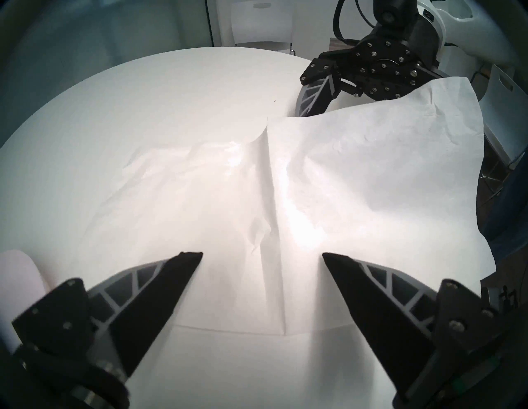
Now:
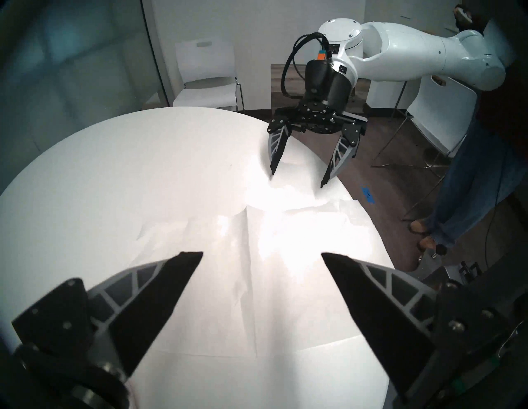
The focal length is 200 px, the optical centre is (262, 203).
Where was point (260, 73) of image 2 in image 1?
[318, 44]
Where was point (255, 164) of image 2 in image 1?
hidden
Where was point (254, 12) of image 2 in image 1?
out of view
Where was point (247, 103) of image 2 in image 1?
hidden
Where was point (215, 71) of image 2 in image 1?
[270, 35]
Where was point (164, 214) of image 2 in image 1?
[172, 141]
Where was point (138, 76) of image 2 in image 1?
[189, 31]
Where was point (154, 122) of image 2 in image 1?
[192, 57]
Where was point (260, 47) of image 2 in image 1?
[322, 17]
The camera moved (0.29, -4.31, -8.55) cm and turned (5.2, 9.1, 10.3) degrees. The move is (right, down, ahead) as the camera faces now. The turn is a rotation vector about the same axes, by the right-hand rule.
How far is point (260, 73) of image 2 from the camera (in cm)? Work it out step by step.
Match in image 1: (318, 44)
Lens distortion: too large to triangulate
Estimated depth ≈ 175.2 cm
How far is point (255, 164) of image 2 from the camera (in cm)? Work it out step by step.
Match in image 1: hidden, so can't triangulate
Estimated depth ≈ 34.8 cm
